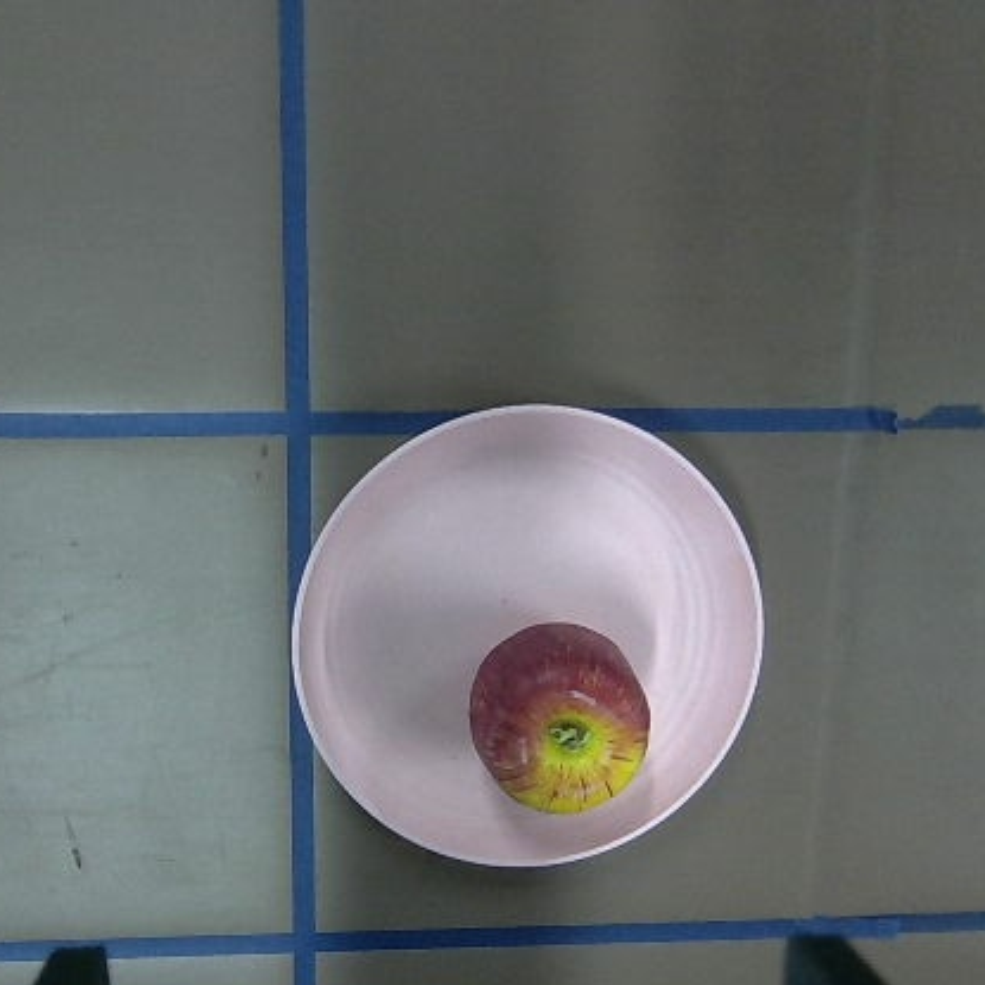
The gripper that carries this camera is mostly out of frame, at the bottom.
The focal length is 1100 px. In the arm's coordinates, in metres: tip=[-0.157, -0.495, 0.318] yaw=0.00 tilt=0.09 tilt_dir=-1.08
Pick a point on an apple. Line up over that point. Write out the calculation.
Apple: at (561, 717)
Where the gripper would land: (352, 574)
Offset right in the image: about 0.077 m
Offset up in the image: about -0.047 m
Image right, in the arm's axes = (cos(yaw), sin(yaw)) = (cos(0.00), sin(0.00)) = (1.000, 0.000)
Image up, in the arm's axes = (-sin(yaw), cos(yaw)) = (0.000, 1.000)
Move = offset right * image right + offset up * image up = 0.077 * (1.000, 0.000) + (-0.047) * (0.000, 1.000) = (0.077, -0.047) m
New position = tip + move = (-0.157, -0.495) + (0.077, -0.047) = (-0.080, -0.542) m
Distance to move = sqrt(0.077^2 + (-0.047)^2) = 0.090 m
Already lined up (within 0.02 m)? 0.090 >= 0.02, so no
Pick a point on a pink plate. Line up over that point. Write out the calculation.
Pink plate: at (506, 520)
Where the gripper would land: (352, 574)
Offset right in the image: about 0.067 m
Offset up in the image: about 0.021 m
Image right, in the arm's axes = (cos(yaw), sin(yaw)) = (cos(0.00), sin(0.00)) = (1.000, 0.000)
Image up, in the arm's axes = (-sin(yaw), cos(yaw)) = (0.000, 1.000)
Move = offset right * image right + offset up * image up = 0.067 * (1.000, 0.000) + 0.021 * (0.000, 1.000) = (0.067, 0.021) m
New position = tip + move = (-0.157, -0.495) + (0.067, 0.021) = (-0.090, -0.474) m
Distance to move = sqrt(0.067^2 + 0.021^2) = 0.070 m
Already lined up (within 0.02 m)? 0.070 >= 0.02, so no
